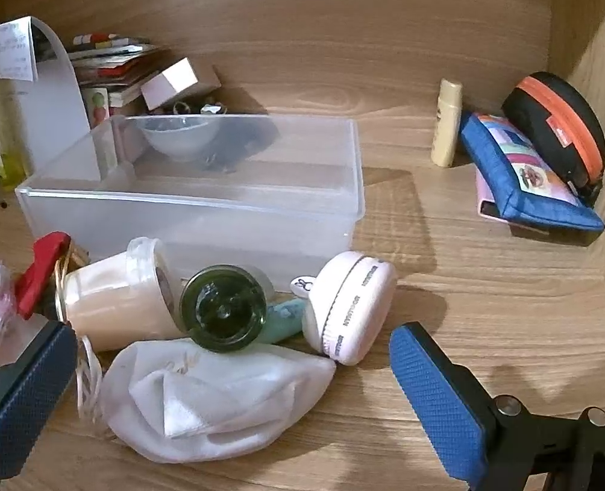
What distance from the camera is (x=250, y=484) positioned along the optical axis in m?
0.15

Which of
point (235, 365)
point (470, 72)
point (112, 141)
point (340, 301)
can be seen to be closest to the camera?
point (235, 365)

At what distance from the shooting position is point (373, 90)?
0.42m

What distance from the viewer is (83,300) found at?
17.7cm

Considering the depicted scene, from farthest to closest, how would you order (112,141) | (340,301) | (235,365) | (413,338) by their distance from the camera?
(112,141), (340,301), (235,365), (413,338)

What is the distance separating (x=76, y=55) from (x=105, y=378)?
393 mm

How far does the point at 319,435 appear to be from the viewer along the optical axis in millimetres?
178

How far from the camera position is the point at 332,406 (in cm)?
19.2

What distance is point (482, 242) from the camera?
1.011 ft

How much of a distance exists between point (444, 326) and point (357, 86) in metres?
0.31

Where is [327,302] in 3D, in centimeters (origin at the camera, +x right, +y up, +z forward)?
(1.3, -2.9, 18.5)

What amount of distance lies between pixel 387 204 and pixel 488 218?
106mm

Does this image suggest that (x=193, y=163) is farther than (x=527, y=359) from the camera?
Yes

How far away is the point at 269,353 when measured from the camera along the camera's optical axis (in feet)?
0.57

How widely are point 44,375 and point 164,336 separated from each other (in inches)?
4.52

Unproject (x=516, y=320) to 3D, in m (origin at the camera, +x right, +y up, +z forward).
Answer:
(0.160, -0.056, 0.237)

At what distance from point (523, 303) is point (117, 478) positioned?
0.29 m

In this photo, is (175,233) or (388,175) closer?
(175,233)

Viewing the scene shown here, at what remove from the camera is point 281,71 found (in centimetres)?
41.8

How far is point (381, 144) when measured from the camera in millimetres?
459

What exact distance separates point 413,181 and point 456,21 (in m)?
0.20

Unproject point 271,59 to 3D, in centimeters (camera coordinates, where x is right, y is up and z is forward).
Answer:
(-3.1, 22.3, 40.9)

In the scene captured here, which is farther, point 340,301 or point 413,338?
point 340,301
